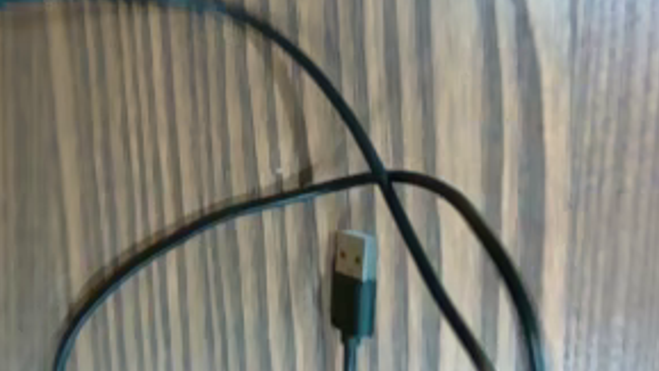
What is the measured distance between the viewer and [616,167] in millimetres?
231

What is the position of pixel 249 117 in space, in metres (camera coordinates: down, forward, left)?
(-0.020, 0.211, 0.023)

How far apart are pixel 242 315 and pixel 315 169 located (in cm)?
4.9

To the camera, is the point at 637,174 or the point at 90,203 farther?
the point at 637,174

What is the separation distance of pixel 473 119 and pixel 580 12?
42 millimetres

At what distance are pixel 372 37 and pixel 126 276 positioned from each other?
0.10 meters

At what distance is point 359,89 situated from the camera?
0.703 feet

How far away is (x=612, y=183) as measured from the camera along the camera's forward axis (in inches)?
9.12

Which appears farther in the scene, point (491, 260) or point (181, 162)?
point (491, 260)

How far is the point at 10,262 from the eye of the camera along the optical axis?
207 millimetres

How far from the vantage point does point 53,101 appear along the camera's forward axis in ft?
0.66

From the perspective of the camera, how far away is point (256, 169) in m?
0.21

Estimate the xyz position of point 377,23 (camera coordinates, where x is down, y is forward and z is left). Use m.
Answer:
(-0.046, 0.212, -0.013)

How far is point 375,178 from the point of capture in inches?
8.65

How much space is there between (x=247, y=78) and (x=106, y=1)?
4.5cm

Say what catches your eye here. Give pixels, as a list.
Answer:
- separate cable [347, 262]

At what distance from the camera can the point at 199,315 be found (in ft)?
0.72
